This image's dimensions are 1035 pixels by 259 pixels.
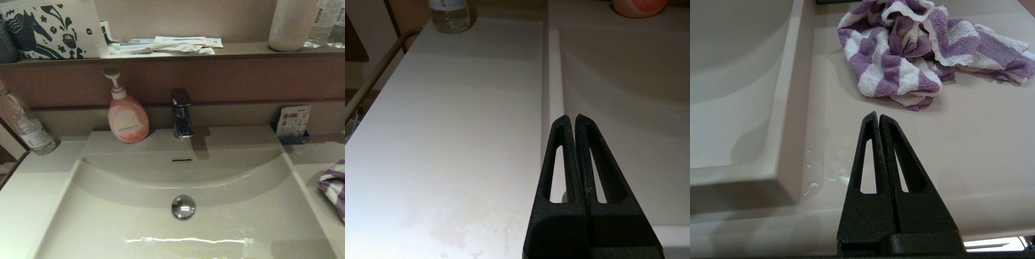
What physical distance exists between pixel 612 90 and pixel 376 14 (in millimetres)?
488

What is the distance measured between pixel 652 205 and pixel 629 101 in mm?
200

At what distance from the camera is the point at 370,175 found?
0.949ft

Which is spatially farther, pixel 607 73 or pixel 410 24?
pixel 410 24

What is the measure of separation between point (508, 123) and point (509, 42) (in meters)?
0.20

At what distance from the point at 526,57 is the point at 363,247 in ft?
1.11

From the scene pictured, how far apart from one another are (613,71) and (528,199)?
0.29m

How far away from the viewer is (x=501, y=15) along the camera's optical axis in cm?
53.2

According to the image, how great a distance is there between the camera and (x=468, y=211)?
25.5cm

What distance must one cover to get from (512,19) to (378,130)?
0.34 m

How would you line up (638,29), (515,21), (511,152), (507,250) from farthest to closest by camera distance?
(515,21) → (638,29) → (511,152) → (507,250)

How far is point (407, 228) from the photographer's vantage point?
0.25 meters

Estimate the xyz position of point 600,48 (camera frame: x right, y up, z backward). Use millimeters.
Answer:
(139, 134, -419)

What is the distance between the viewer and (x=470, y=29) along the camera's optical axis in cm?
51.1

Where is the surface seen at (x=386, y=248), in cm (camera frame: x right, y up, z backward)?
(-11.1, -10.2, -23.5)

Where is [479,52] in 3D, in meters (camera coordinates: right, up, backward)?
(-0.062, 0.128, -0.452)

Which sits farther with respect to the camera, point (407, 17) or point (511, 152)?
point (407, 17)

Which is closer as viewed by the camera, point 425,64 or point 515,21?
point 425,64

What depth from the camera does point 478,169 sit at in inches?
11.42

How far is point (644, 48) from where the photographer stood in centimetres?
41.2

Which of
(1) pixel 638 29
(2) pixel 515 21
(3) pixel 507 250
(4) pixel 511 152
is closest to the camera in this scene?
(3) pixel 507 250

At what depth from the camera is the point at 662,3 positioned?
16.30 inches

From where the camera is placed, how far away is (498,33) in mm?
500
